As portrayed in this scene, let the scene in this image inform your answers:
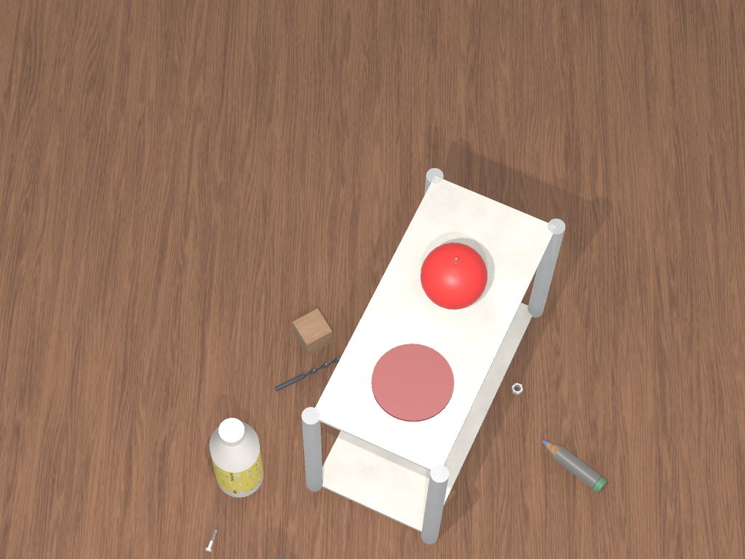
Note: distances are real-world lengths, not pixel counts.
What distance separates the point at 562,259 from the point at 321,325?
1.108ft

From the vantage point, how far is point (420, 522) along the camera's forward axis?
2018mm

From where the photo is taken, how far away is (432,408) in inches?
71.86

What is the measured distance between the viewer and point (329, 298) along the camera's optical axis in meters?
2.15

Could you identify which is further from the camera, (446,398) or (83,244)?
(83,244)

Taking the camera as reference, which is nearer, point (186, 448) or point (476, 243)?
point (476, 243)

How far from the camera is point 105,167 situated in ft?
7.30

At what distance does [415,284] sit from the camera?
189.4 cm

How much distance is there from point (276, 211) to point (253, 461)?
1.312ft

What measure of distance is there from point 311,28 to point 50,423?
2.202 ft

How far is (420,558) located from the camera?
2004mm

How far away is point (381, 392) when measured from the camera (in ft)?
6.01

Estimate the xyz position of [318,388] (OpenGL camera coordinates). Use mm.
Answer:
(-69, -138, -2096)

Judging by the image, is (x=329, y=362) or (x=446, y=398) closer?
(x=446, y=398)

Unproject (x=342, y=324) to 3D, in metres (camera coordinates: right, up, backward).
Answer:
(-0.039, -0.058, -2.134)

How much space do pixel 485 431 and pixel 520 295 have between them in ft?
0.83

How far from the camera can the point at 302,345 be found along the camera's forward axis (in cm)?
211.0
